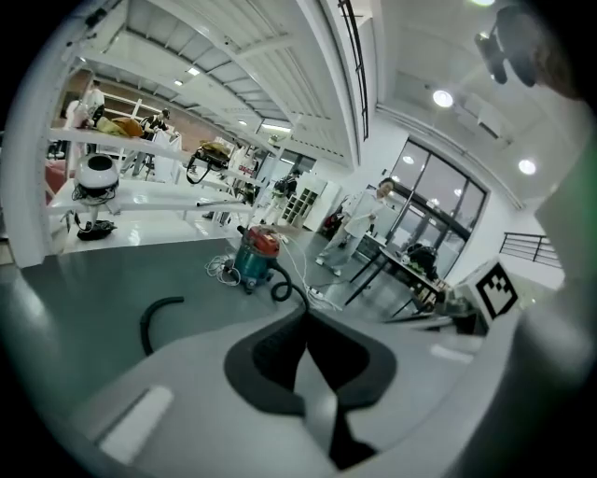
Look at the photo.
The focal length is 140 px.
Compute the depth of pixel 289,243 in camera coordinates. Answer in m. Reply in plain English.
That's 2.39 metres.
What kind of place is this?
a large indoor workshop or lab
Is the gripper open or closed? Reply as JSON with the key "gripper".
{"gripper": "open"}
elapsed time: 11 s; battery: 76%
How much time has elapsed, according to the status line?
11 s
Depth to the vacuum cleaner @ 257,258, please. Answer in m. Reply in plain English.
Looks like 1.00 metres.
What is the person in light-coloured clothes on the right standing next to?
a dark-topped table
What is the depth value of pixel 334,211? Answer in m. Reply in plain English.
Its depth is about 4.45 metres.
